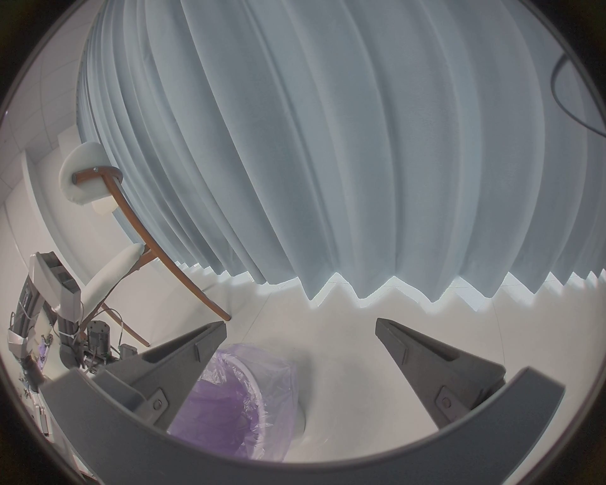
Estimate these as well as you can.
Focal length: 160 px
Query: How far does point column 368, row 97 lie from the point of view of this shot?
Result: 8.7 in
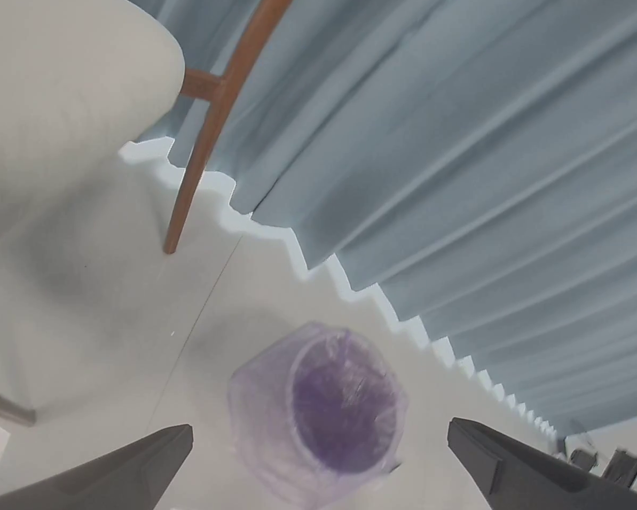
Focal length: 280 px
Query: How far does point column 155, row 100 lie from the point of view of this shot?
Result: 6.9 in
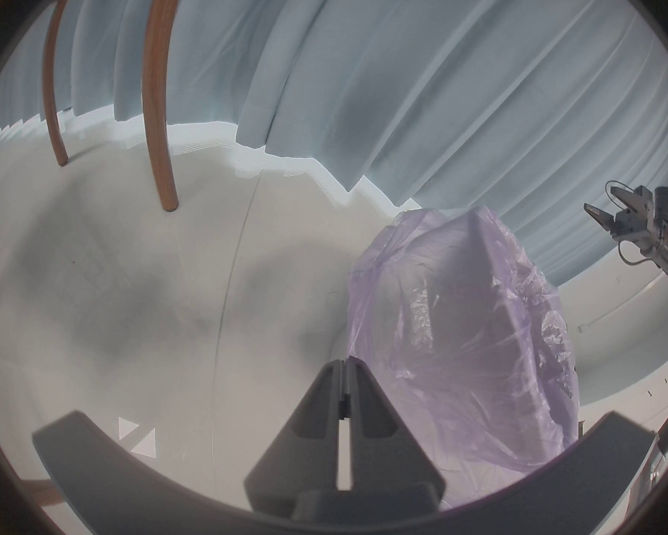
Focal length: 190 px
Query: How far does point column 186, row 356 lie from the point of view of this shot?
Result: 7.3 in
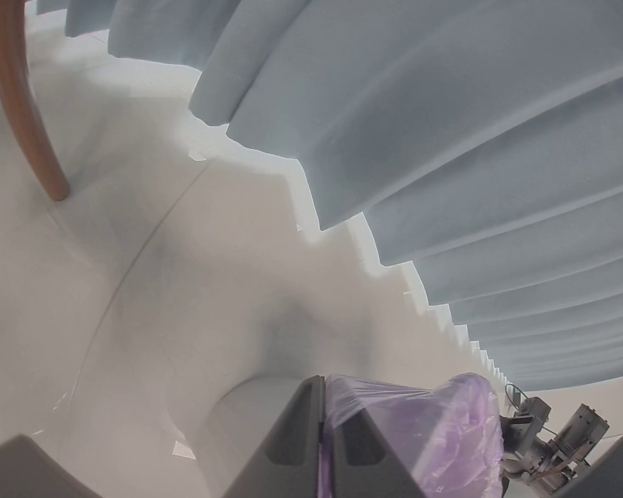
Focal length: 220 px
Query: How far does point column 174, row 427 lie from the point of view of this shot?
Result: 6.7 in
